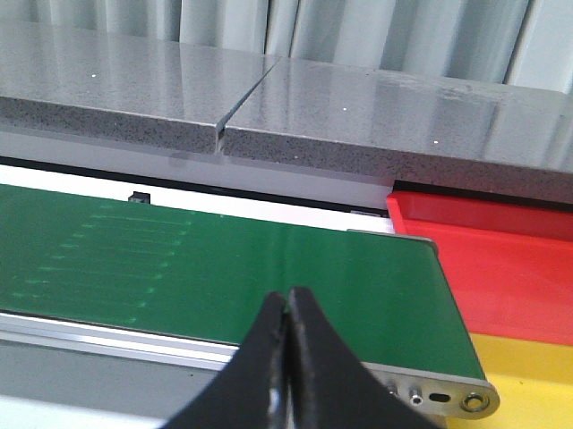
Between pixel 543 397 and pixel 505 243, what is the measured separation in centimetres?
23.7

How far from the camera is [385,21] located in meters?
1.111

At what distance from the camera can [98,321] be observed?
26.0cm

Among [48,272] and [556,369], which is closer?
[48,272]

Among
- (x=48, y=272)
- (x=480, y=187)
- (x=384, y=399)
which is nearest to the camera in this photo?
(x=384, y=399)

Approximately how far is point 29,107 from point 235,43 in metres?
0.702

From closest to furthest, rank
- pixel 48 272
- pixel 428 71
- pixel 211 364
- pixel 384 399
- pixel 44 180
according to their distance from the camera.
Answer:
pixel 384 399
pixel 211 364
pixel 48 272
pixel 44 180
pixel 428 71

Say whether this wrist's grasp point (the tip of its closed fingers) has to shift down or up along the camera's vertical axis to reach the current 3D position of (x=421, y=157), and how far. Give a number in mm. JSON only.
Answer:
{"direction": "up", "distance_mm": 86}

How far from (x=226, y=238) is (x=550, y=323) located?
12.02 inches

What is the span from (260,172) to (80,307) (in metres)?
0.325

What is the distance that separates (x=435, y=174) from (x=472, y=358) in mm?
295

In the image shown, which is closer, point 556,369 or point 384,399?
point 384,399

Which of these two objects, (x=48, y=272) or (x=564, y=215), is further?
(x=564, y=215)

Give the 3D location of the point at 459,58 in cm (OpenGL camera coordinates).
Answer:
(45.0, 37.3, -113.7)

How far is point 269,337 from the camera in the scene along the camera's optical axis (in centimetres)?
8.7

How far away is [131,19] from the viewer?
3.871ft

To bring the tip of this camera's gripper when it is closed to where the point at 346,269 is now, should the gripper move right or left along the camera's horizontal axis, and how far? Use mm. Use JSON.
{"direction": "right", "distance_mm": 45}

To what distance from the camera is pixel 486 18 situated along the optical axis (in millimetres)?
1069

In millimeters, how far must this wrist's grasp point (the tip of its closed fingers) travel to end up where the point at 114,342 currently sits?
180

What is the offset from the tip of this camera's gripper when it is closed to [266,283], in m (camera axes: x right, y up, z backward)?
(-0.015, -0.023, -0.189)

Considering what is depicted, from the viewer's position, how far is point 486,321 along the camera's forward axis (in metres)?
0.400

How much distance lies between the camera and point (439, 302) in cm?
30.9

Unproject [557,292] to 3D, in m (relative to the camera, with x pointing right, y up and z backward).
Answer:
(0.277, -0.090, -0.451)

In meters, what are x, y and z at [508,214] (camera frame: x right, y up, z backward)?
(0.274, -0.012, -0.541)

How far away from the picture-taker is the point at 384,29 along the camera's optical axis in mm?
1118

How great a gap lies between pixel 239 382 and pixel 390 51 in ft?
3.944

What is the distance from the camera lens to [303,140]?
52.2 centimetres
